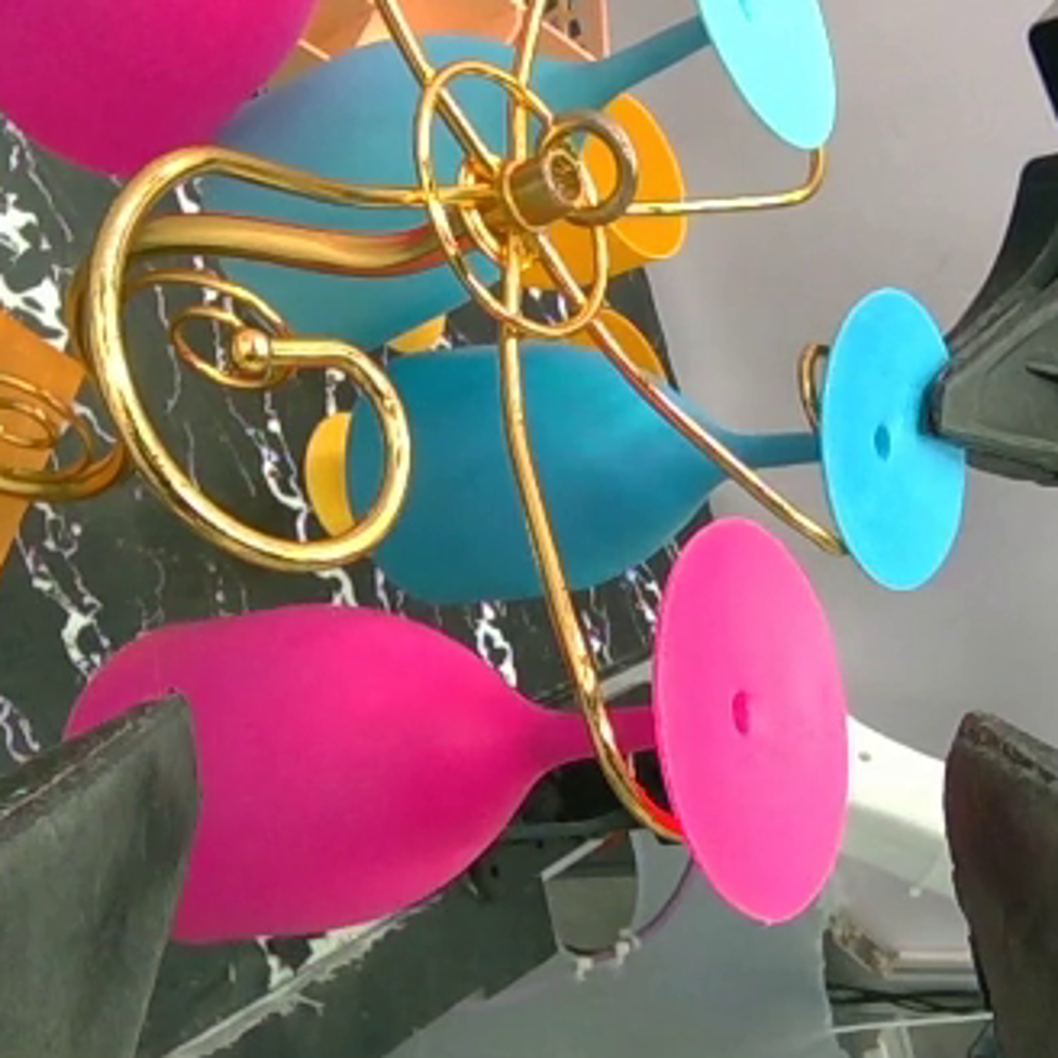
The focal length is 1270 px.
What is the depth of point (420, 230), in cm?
25.6
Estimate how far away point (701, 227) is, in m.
0.926
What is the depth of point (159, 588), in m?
0.537
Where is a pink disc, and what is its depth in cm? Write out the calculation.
Location: (749, 708)
Edge pixels: (751, 524), (751, 917)
Size in the image = 917 − 524 = 393 px
Real size ≈ 7.3 cm
Depth = focal length × real size ÷ size in the image = 1270 × 7.3 ÷ 393 = 23.6 cm
